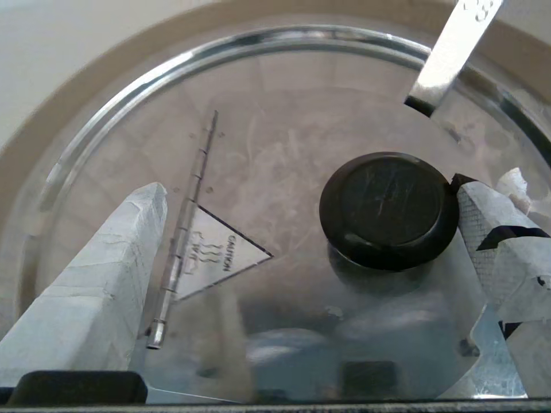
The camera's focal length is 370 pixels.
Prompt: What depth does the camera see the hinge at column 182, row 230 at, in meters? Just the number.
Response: 0.156

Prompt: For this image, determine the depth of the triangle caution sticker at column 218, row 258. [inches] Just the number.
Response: 5.9

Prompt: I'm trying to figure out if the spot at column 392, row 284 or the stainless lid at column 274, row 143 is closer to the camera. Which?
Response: spot at column 392, row 284

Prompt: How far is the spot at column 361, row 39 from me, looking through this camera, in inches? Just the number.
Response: 7.6

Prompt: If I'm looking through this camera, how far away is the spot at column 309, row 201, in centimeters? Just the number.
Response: 15.8

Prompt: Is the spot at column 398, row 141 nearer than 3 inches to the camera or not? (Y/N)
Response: N.

